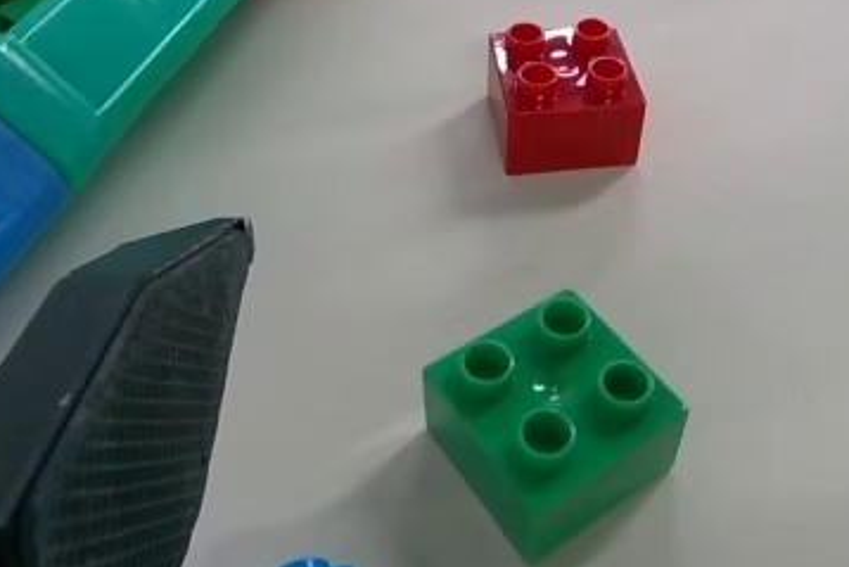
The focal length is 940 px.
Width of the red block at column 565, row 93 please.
Side to side, the width of the red block at column 565, row 93 is about 3.3 centimetres.
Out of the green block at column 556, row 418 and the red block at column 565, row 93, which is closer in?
Comparing the green block at column 556, row 418 with the red block at column 565, row 93, the nearer to the camera is the green block.
